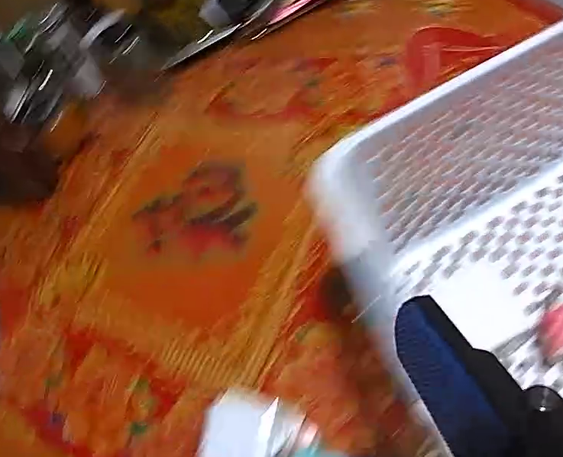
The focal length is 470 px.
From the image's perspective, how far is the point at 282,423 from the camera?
0.860 feet

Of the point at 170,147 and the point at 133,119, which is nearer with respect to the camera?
the point at 170,147

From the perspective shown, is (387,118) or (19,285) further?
(19,285)

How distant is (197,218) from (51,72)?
32.5 cm

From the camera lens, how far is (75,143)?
1.814 ft

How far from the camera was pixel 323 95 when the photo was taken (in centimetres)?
46.8

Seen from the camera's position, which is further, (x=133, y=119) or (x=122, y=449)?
(x=133, y=119)

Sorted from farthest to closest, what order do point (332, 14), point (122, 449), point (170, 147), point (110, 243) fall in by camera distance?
point (332, 14)
point (170, 147)
point (110, 243)
point (122, 449)

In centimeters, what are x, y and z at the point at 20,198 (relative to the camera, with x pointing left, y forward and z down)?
(31.8, 51.2, -3.0)

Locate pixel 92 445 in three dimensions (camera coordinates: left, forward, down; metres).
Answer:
(0.138, 0.319, 0.175)

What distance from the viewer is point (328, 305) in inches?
13.31

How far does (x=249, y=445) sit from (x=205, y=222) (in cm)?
22.6

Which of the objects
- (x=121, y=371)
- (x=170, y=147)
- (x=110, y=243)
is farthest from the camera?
(x=170, y=147)

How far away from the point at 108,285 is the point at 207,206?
4.68 inches

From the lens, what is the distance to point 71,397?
0.349 m

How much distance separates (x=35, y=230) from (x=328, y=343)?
36.7 centimetres

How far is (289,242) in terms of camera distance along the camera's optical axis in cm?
38.0

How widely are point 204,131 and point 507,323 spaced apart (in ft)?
1.193

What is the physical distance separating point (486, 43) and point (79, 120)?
0.501 meters

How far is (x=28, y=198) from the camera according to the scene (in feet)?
1.691

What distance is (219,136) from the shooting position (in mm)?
485

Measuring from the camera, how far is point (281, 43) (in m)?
0.551

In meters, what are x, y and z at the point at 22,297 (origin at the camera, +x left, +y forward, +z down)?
(0.264, 0.434, 0.081)
